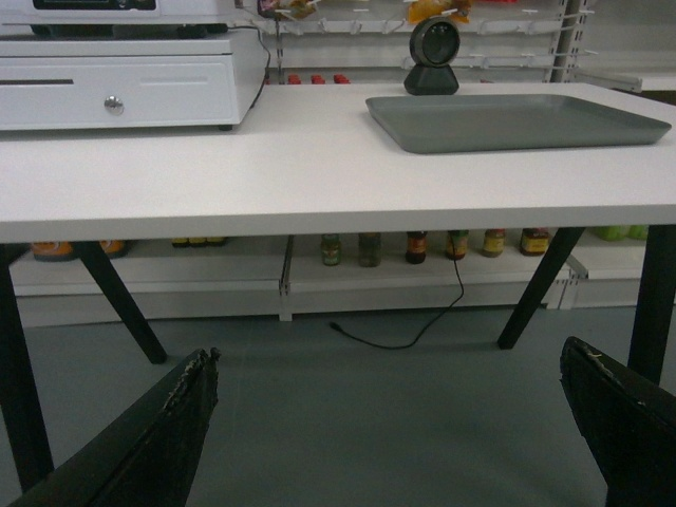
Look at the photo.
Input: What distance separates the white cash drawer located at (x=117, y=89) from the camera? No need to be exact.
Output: The distance from the camera to the white cash drawer located at (x=117, y=89) is 0.54 metres.
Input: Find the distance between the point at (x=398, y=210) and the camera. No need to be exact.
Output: The camera sees the point at (x=398, y=210) at a depth of 0.37 metres.
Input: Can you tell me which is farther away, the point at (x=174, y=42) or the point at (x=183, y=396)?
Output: Comparing the point at (x=174, y=42) with the point at (x=183, y=396), the object at greater depth is the point at (x=174, y=42).
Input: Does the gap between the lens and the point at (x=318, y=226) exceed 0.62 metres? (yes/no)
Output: no
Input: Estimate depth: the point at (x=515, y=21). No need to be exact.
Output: From the viewpoint of this photo, the point at (x=515, y=21) is 1.43 metres away.
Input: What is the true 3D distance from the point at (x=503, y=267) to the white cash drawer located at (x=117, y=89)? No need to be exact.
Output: The Euclidean distance from the point at (x=503, y=267) to the white cash drawer located at (x=117, y=89) measures 1.26 metres.
